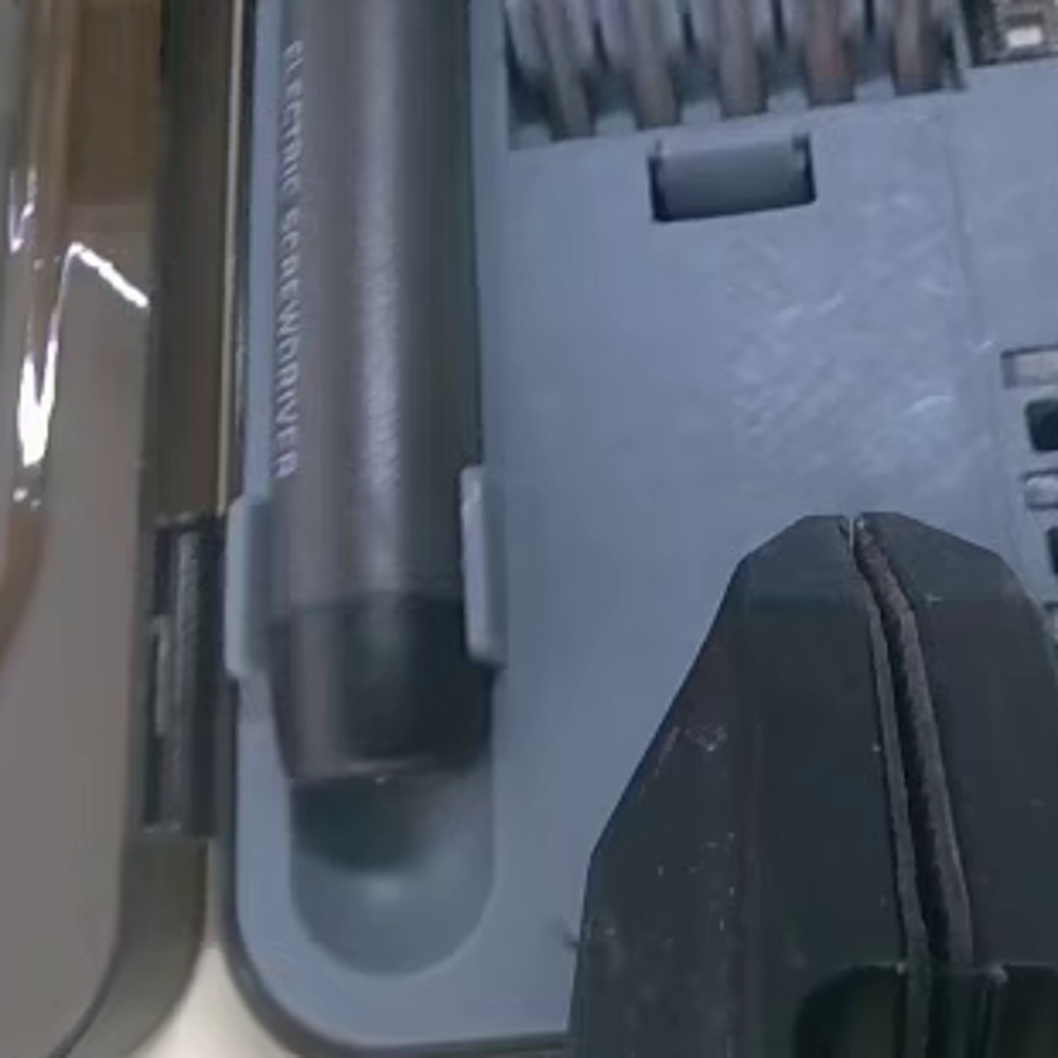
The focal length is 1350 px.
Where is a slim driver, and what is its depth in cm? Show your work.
Pixel: (366, 281)
Edges: (280, 212), (467, 208)
Size in pixels = sqrt((467 - 280)^2 + (212 - 208)^2) = 187 px
Real size: about 1.6 cm
Depth = focal length * real size / size in pixels = 1350 * 1.6 / 187 = 11.6 cm
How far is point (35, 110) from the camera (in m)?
0.14
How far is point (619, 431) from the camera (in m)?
0.12
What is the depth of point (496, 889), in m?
0.11
